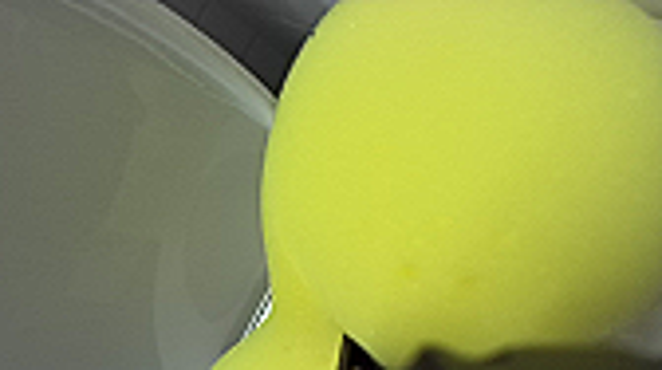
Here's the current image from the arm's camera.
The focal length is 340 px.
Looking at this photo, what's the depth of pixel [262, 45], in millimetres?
520

